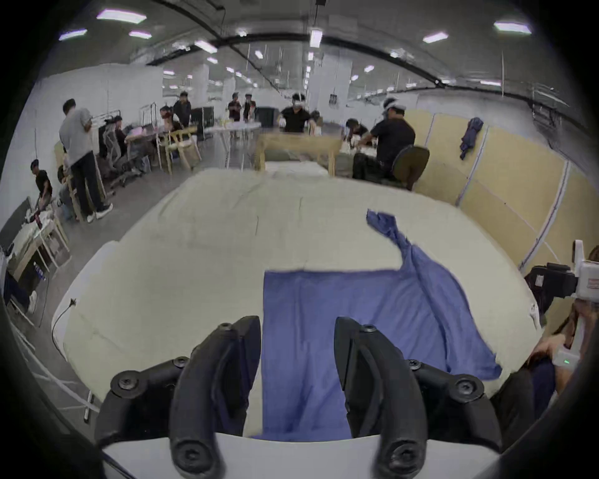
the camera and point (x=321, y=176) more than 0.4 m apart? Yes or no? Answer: yes
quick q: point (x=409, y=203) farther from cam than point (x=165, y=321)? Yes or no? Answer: yes
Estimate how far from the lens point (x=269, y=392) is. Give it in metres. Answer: 0.208 m
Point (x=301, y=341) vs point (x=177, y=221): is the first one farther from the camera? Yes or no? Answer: no
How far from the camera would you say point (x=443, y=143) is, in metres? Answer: 1.509 m
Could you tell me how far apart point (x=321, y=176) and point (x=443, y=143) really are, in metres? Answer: 1.949 m
